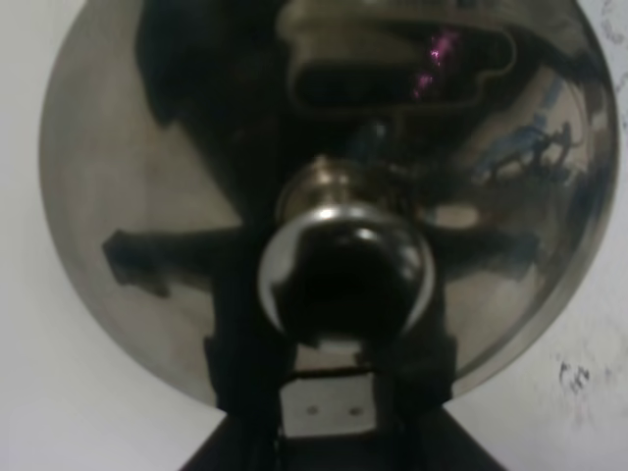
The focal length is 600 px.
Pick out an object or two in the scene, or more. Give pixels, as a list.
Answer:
- domed lid (128, 195)

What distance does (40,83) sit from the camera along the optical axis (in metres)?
0.249

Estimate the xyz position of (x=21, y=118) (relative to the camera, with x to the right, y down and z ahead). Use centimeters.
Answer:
(-12.5, -4.9, 25.9)

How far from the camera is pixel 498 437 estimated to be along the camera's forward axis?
8.85 inches

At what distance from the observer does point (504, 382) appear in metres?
0.218

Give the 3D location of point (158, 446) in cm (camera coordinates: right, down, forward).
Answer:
(-7.4, 10.3, 29.1)

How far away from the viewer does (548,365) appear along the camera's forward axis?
21.0 centimetres

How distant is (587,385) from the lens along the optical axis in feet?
0.680

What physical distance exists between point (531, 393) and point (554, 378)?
0.011 m

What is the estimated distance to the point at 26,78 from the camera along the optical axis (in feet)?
0.823

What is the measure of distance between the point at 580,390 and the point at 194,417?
0.547ft

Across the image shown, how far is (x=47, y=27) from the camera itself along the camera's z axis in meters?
0.239

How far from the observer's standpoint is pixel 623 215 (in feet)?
0.612
